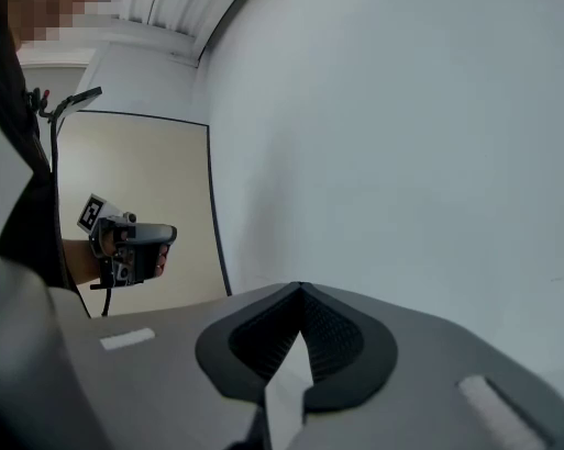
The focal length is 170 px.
* **pixel (428, 274) depth from viewpoint (cm):** 21.5
* **pixel (316, 244) depth from viewpoint (cm):** 39.6
* **pixel (445, 263) depth from viewpoint (cm):** 19.1
* **pixel (397, 177) depth from viewpoint (cm):** 23.6
* **pixel (322, 231) depth from viewpoint (cm):** 37.7
* **pixel (200, 203) depth from viewpoint (cm):** 87.9
* **Euclidean distance pixel (322, 231) to pixel (200, 203) (cm):** 74.8
